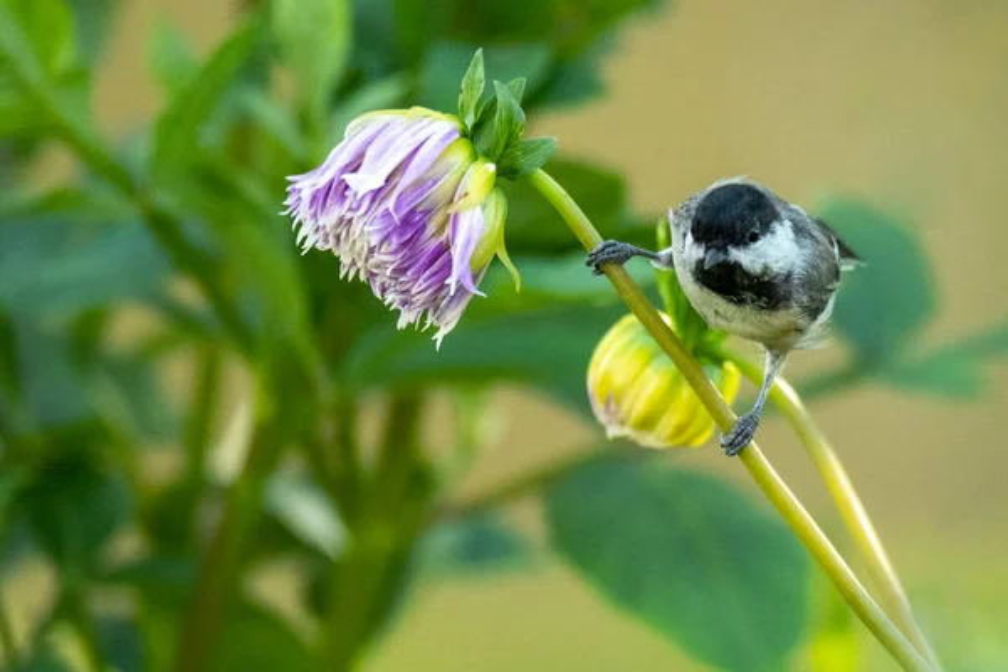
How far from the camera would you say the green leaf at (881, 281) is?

It's about 62.4 cm away.

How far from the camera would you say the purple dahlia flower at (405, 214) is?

It's about 36.1 cm away.

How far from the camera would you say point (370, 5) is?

It's about 61.5 cm away.

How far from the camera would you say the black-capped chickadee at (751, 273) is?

It's about 37.6 cm away.

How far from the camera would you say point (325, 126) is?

It's about 50.4 cm away.

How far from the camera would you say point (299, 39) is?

It's about 48.6 cm away.

